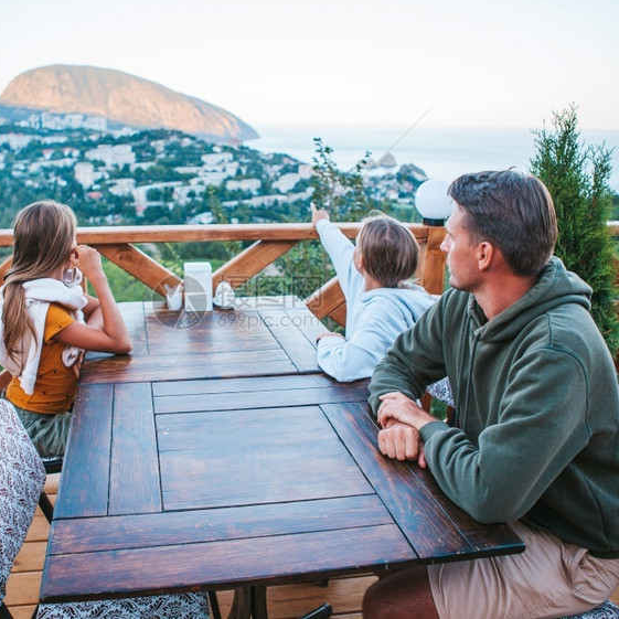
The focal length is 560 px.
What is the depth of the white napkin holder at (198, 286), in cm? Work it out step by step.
Edge pixels: (197, 262), (198, 312)
True size ~ 21.4 cm
Apparent size = sqrt((198 - 197)**2 + (312 - 262)**2) = 50 px
Depth = focal length * true size / apparent size = 560 * 21.4 / 50 = 239.7 cm
